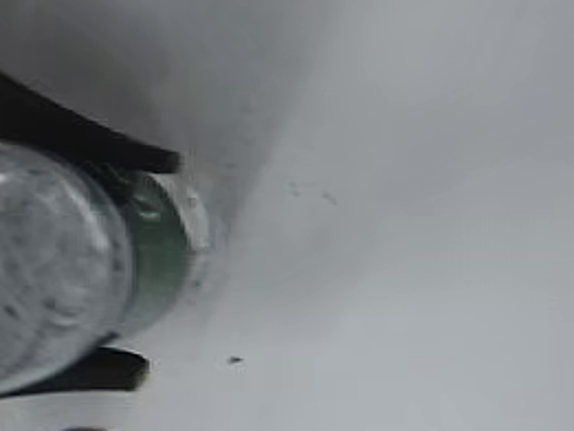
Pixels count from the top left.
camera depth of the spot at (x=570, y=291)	324 millimeters
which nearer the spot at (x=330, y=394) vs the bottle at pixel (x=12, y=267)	The bottle at pixel (x=12, y=267)
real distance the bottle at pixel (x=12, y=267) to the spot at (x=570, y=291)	172 millimeters
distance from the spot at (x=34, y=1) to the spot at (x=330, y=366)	146 millimeters
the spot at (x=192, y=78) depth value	343 millimeters
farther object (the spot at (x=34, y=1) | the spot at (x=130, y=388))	The spot at (x=34, y=1)
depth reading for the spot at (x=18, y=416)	359 millimeters
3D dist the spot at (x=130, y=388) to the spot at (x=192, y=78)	99 millimeters
